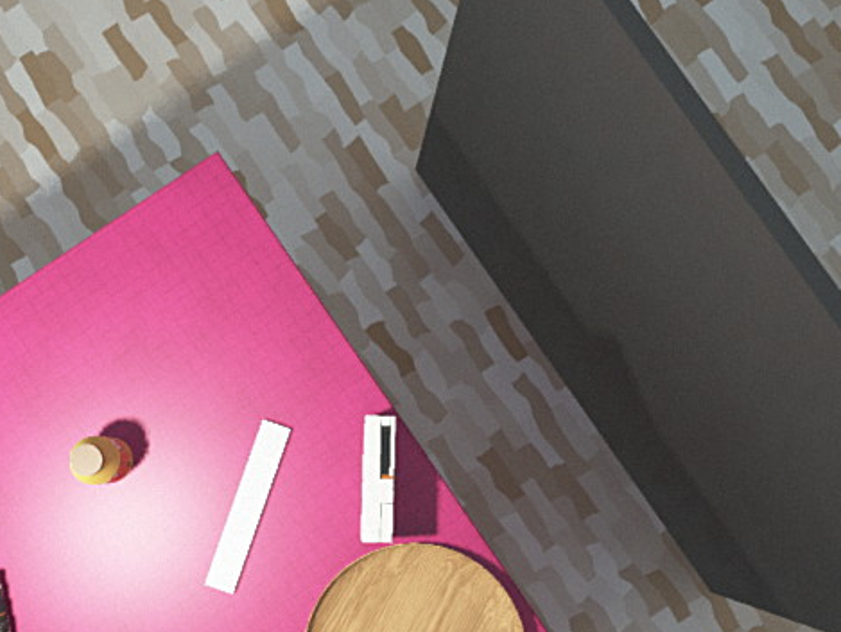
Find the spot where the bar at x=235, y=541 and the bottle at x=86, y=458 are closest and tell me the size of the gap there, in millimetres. 113 mm.
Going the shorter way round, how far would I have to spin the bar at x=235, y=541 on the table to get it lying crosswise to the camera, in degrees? 71°.
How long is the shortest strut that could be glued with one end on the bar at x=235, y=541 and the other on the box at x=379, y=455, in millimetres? 77 mm.
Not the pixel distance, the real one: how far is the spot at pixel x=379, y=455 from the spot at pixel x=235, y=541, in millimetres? 180 mm.
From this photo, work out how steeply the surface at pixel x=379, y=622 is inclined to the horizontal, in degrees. 0°.
